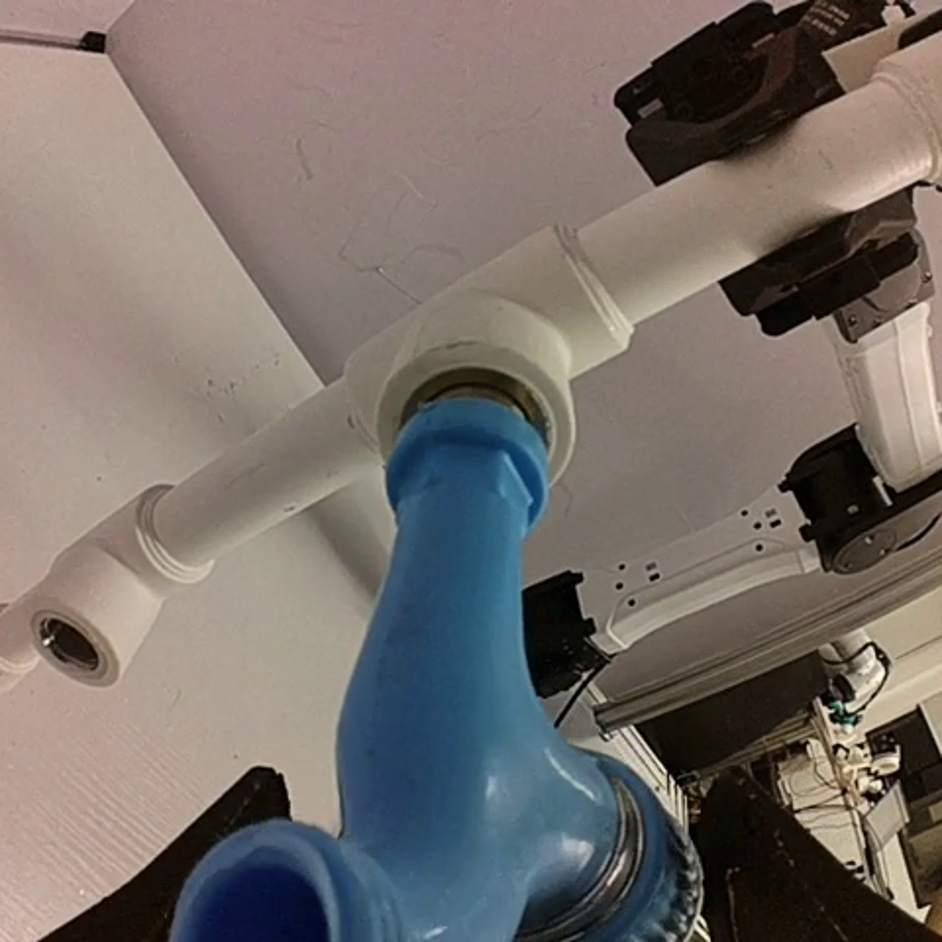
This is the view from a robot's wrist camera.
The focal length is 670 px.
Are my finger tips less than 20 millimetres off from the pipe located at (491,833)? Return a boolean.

False

